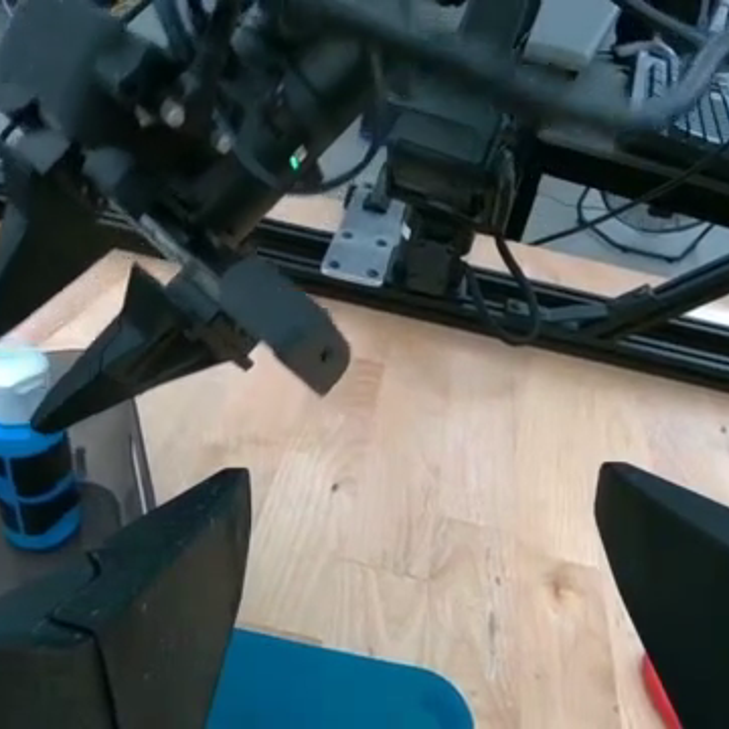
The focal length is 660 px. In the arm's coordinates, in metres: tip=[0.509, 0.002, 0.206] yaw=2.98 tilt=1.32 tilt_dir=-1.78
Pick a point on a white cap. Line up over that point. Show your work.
White cap: pixel (11, 367)
Spot straight below the gripper: below the image
Gap right in the image: about -0.133 m
Gap up in the image: about 0.132 m
Image right, in the arm's axes = (cos(yaw), sin(yaw)) = (cos(2.98), sin(2.98)) = (-0.987, 0.161)
Image up, in the arm's axes = (-sin(yaw), cos(yaw)) = (-0.161, -0.987)
Move = gap right * image right + gap up * image up = -0.133 * (-0.987, 0.161) + 0.132 * (-0.161, -0.987) = (0.110, -0.152) m
New position = tip + move = (0.509, 0.002) + (0.110, -0.152) = (0.619, -0.150) m
Distance to move = sqrt(0.110^2 + (-0.152)^2) = 0.188 m
Lined up before moving (within 0.02 m)? 0.188 >= 0.02, so no
